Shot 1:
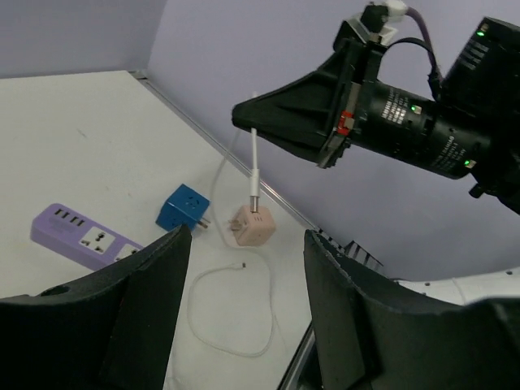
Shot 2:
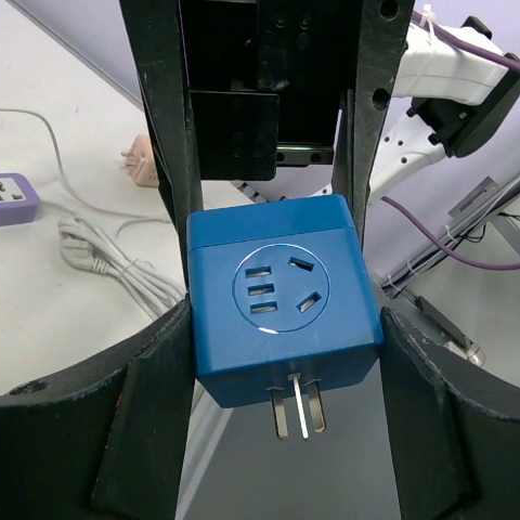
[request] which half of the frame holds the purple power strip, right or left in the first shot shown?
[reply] Left.
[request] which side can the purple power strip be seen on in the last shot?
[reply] Left.
